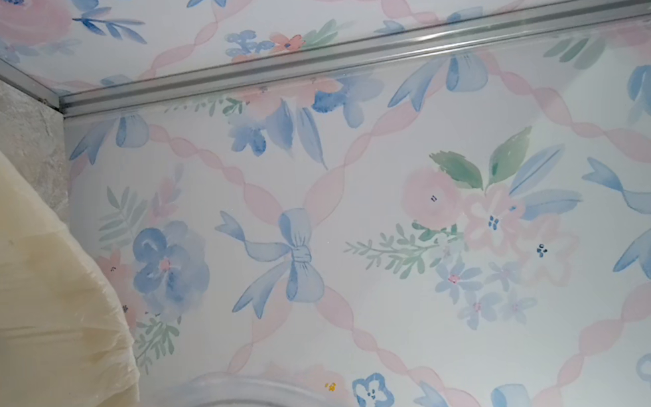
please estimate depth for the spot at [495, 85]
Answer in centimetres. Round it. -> 73 cm
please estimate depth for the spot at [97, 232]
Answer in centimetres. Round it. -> 71 cm
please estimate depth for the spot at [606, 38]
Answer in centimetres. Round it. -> 73 cm
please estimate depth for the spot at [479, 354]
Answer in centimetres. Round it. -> 67 cm
